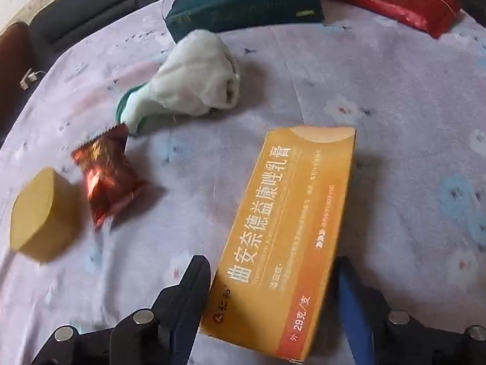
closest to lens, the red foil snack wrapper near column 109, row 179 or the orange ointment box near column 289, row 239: The orange ointment box
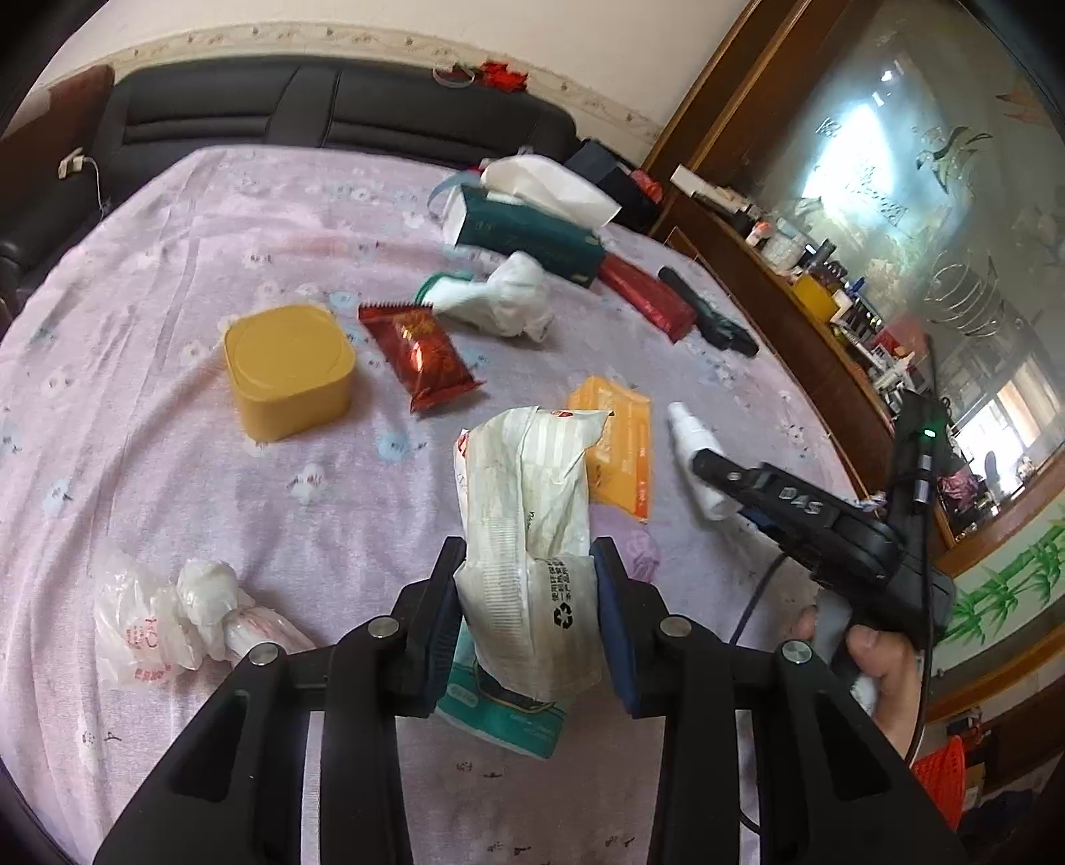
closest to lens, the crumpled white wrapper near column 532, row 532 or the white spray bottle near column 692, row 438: The crumpled white wrapper
